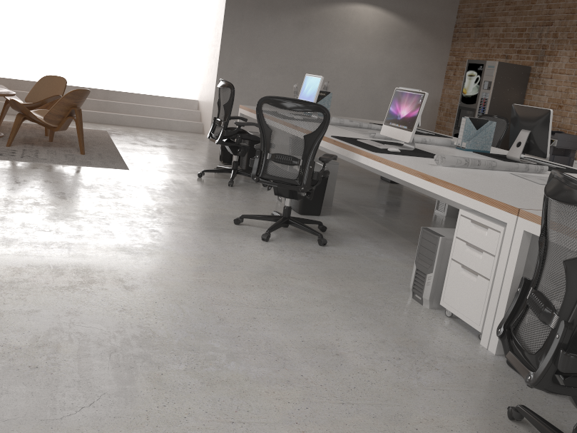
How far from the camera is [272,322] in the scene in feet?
10.9

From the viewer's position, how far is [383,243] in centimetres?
526

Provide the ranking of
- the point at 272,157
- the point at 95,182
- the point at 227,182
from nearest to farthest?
the point at 272,157 < the point at 95,182 < the point at 227,182

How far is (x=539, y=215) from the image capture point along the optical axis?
313cm

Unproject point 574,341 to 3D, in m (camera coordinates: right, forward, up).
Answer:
(1.04, 2.36, -0.45)

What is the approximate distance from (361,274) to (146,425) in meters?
2.36

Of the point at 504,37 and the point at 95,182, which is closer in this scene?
the point at 95,182

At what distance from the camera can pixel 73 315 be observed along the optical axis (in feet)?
9.89

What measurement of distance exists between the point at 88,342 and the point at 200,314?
2.13 feet

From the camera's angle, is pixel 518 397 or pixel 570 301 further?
pixel 518 397

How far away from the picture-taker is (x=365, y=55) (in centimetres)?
1097

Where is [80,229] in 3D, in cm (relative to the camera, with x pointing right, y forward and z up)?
(-146, 438, -9)

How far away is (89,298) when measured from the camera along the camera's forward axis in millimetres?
3242

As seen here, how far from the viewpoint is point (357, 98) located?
1113 cm

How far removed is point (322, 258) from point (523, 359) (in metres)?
1.75

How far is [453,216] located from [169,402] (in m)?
4.95

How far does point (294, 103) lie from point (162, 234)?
1.36m

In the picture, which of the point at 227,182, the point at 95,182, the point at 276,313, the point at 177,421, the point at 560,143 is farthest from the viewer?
the point at 560,143

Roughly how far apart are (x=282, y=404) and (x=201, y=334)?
26.4 inches

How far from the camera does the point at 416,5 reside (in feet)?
36.2

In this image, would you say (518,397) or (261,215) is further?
(261,215)

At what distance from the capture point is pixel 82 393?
237 cm

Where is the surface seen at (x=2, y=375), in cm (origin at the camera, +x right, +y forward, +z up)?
(-110, 240, -61)
